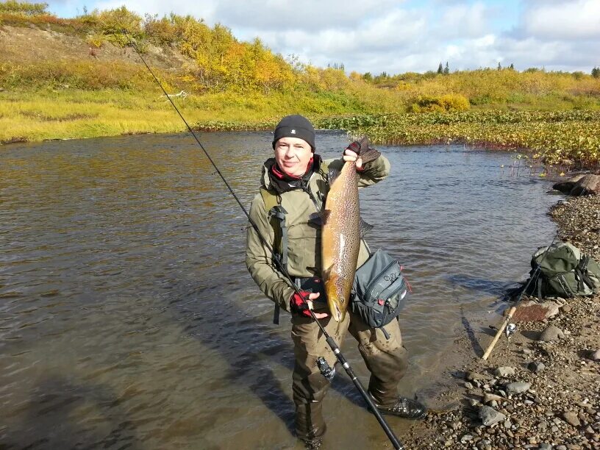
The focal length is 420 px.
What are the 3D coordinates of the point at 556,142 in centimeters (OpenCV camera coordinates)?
(1115, -360, 1827)

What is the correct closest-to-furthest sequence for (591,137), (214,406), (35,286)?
1. (214,406)
2. (35,286)
3. (591,137)

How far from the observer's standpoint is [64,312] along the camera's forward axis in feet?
20.1

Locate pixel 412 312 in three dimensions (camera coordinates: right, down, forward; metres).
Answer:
(1.58, 1.23, 5.88)

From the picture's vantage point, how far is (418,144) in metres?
26.7

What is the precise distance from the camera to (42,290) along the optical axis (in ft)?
22.4

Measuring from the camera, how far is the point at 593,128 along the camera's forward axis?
847 inches

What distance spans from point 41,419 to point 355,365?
3.25 metres

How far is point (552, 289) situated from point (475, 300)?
100 cm

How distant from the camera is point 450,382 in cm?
430

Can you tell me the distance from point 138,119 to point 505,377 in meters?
37.8

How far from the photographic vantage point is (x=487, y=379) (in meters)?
4.20

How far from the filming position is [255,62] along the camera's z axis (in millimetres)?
61844

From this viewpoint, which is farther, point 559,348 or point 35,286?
point 35,286

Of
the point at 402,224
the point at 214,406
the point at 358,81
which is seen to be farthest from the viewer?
the point at 358,81

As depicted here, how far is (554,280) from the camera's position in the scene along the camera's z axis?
5609 millimetres

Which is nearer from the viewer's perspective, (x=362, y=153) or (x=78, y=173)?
(x=362, y=153)

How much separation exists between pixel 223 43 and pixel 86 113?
36.4 meters

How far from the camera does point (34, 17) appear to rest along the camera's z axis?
2328 inches

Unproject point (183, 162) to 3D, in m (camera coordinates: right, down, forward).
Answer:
(-5.65, -3.05, 20.34)

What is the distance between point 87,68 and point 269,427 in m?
55.4

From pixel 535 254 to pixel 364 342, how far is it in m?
3.85

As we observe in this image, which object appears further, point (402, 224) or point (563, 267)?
point (402, 224)
